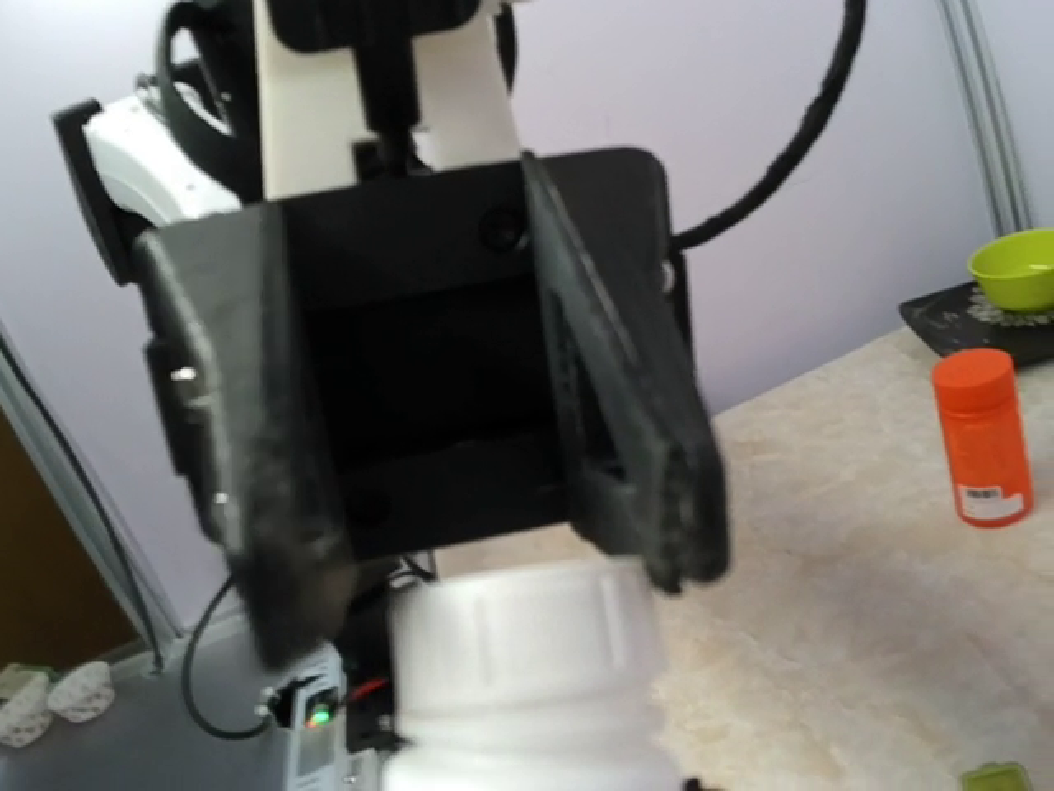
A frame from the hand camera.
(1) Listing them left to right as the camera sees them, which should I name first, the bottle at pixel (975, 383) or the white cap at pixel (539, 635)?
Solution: the white cap
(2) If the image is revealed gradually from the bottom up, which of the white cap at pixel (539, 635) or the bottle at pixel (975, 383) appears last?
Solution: the bottle
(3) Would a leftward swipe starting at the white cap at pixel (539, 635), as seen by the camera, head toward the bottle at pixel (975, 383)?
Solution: no
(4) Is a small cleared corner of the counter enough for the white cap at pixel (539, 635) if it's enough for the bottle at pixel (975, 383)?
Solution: yes
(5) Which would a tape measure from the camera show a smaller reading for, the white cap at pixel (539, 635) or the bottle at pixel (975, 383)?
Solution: the white cap
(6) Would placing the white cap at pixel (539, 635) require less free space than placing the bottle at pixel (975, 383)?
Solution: yes
